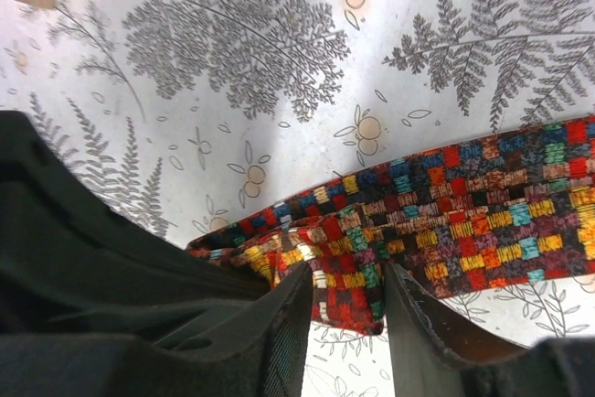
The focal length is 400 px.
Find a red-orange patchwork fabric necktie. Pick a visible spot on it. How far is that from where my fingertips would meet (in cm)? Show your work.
Where the fingertips would meet: pixel (348, 272), depth ≈ 14.9 cm
Red-orange patchwork fabric necktie: pixel (577, 197), depth ≈ 14.2 cm
Forward = object depth − fingertip depth = 14.2 − 14.9 = -0.7 cm
Right of the fingertips ≈ 8.3 cm
Down from the fingertips ≈ -2.8 cm
Total distance = √(forward² + right² + down²) = √((-0.7)² + 8.3² + (-2.8)²) = 8.8 cm
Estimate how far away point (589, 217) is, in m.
0.142
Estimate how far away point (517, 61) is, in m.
0.147
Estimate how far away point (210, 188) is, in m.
0.203
